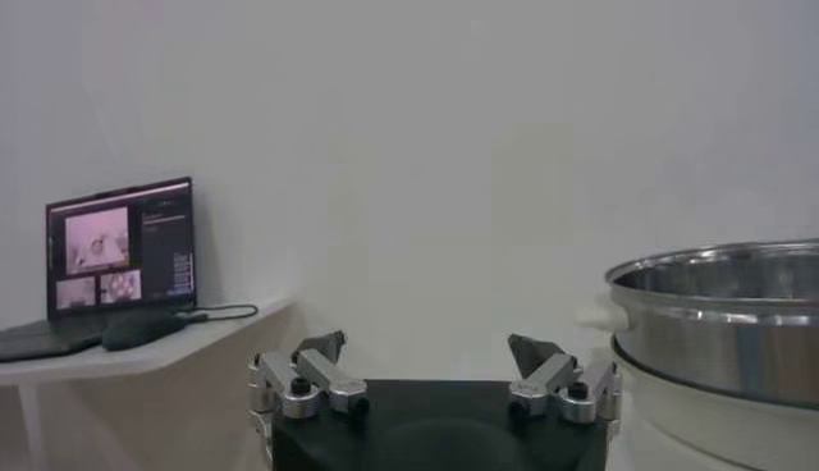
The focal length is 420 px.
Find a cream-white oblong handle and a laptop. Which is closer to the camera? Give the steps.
Cream-white oblong handle: pixel (602, 316), depth ≈ 40.9 cm
Laptop: pixel (120, 274), depth ≈ 87.0 cm
Comparison: 40.9 < 87.0
Closer: cream-white oblong handle
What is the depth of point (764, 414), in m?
0.30
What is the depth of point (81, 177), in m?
0.93
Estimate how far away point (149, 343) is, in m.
0.56
